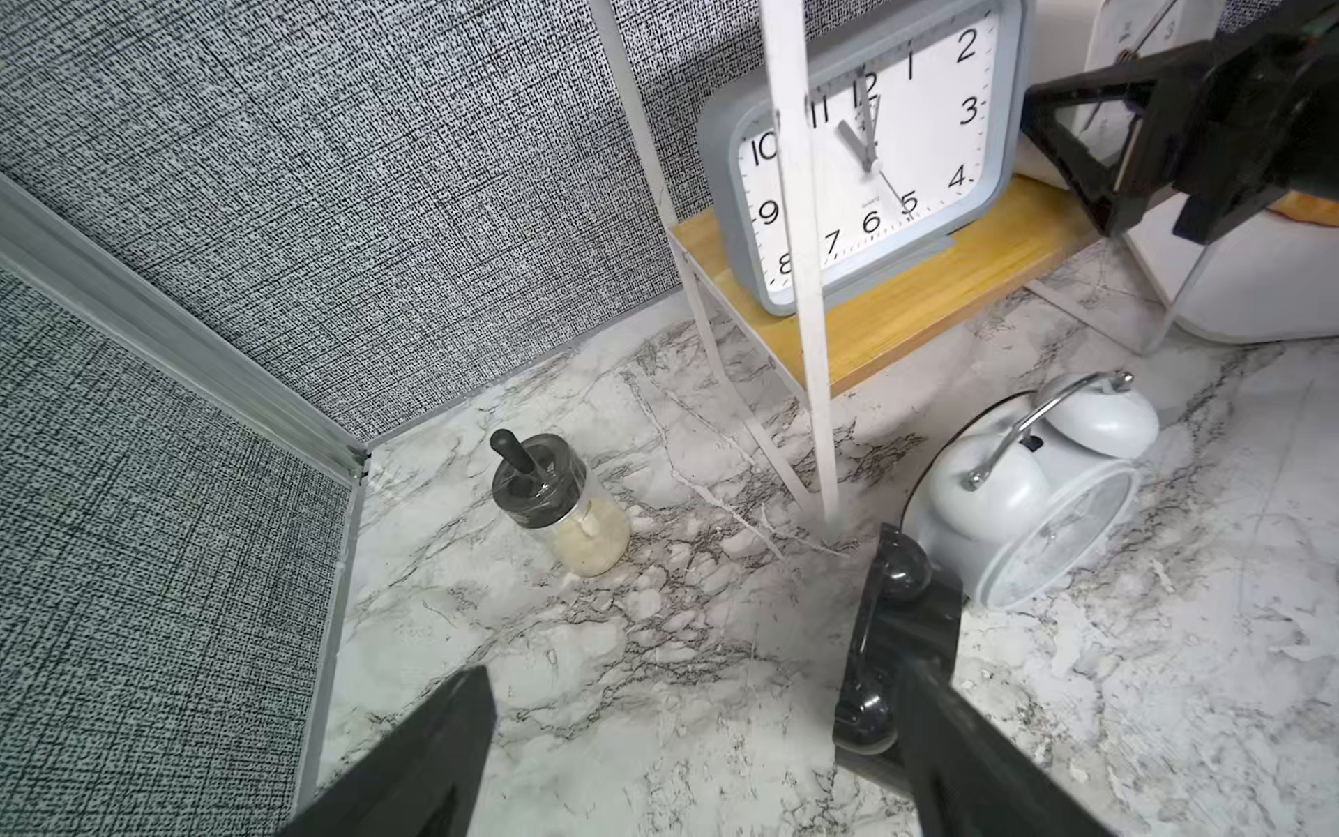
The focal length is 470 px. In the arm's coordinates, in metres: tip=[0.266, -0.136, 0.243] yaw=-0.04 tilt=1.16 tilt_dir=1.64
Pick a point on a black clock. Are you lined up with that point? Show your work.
Black clock: pixel (897, 623)
Going straight down, the gripper lands at: (794, 780)
Gap right in the picture ~ 0.062 m
Gap up in the picture ~ 0.047 m
Picture right, in the arm's axes = (cos(yaw), sin(yaw)) = (cos(-0.04), sin(-0.04)) = (0.999, -0.040)
Picture up, in the arm's axes = (-sin(yaw), cos(yaw)) = (0.040, 0.999)
Move = gap right * picture right + gap up * picture up = 0.062 * (0.999, -0.040) + 0.047 * (0.040, 0.999) = (0.064, 0.044) m
Goal = tip + move = (0.266, -0.136) + (0.064, 0.044) = (0.330, -0.092) m
Length of the move = sqrt(0.064**2 + 0.044**2) = 0.078 m
Lined up (within 0.02 m)? 0.078 >= 0.02, so no
